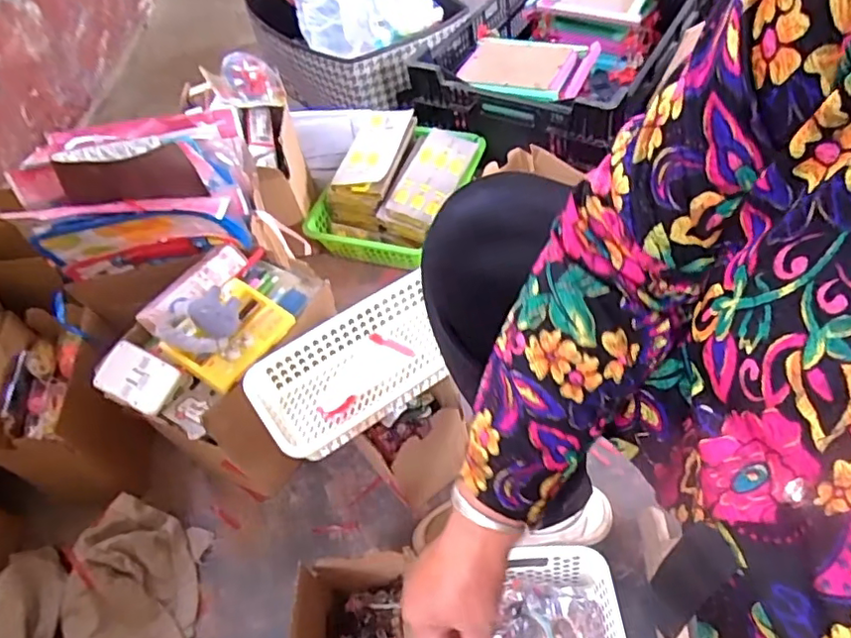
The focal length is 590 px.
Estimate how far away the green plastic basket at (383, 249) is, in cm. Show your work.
Endpoints: (432, 129), (349, 259)
True size: about 27.3 cm
Size in pixels = sqrt((432 - 349)^2 + (259 - 129)^2) = 154 px
Depth = focal length * true size / size in pixels = 590 * 27.3 / 154 = 104.6 cm
